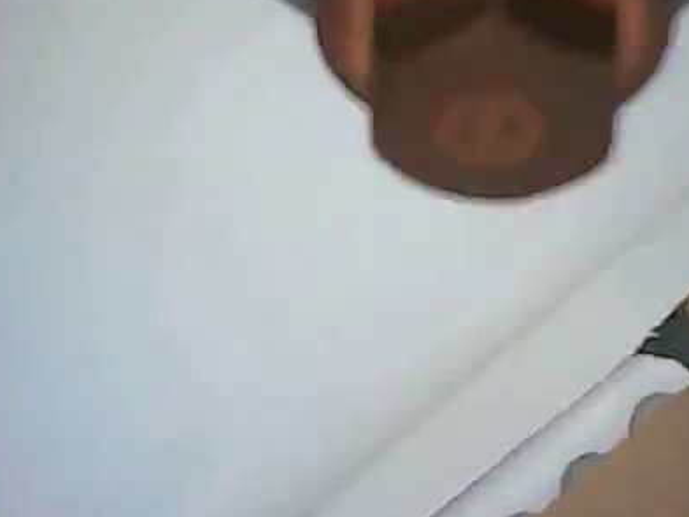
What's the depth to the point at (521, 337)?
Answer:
24.0 cm
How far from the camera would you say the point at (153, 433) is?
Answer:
25.4 cm
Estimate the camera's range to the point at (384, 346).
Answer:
24.5 cm
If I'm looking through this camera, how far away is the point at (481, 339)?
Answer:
24.1 cm
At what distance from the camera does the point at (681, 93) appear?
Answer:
23.1 cm
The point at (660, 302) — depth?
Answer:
23.6 cm
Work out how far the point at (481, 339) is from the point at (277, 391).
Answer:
6.4 cm
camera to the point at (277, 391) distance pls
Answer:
24.9 cm
